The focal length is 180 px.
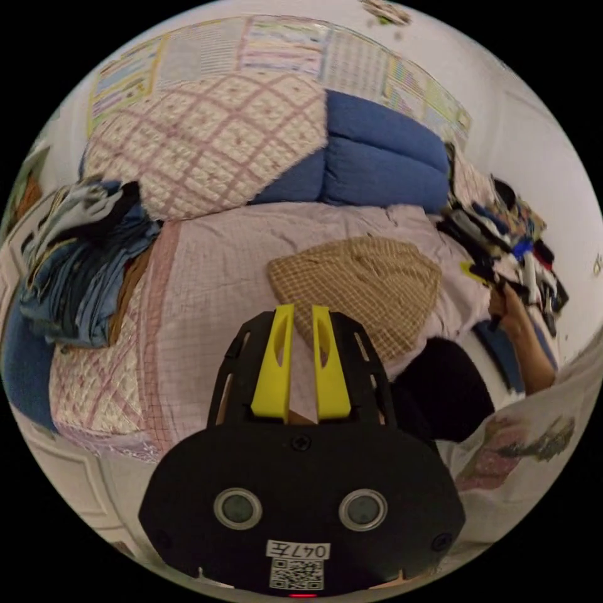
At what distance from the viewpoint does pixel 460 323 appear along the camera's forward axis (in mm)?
536

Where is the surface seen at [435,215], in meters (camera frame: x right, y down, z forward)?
(1.226, -0.863, 1.258)

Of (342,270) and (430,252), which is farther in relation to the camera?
(430,252)

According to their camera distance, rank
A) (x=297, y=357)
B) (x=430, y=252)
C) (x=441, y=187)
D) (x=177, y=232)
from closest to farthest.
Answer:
(x=297, y=357), (x=177, y=232), (x=430, y=252), (x=441, y=187)

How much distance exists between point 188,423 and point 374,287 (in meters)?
0.62

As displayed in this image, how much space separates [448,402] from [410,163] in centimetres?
151.4

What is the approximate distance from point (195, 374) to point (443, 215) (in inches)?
72.72

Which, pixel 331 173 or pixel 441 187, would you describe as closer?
pixel 331 173

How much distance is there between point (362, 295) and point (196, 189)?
2.865 feet

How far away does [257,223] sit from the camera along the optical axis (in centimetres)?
74.4

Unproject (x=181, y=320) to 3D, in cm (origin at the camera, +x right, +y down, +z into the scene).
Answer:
(-34.0, 3.6, 42.3)

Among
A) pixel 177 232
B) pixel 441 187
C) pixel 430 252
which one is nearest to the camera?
pixel 177 232

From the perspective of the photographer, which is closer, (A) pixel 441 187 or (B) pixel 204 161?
(B) pixel 204 161

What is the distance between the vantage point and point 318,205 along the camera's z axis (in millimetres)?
979

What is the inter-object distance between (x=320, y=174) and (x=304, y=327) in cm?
95.0

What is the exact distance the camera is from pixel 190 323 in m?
0.42

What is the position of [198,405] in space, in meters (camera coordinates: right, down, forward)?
(-0.233, 0.215, 0.315)

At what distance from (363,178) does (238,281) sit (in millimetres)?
1004

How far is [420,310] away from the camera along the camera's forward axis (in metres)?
0.49

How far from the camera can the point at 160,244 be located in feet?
1.97

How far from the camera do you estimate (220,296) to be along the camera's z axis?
0.49 metres

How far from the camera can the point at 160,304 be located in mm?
445

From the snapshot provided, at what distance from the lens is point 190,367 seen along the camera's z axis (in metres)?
0.36
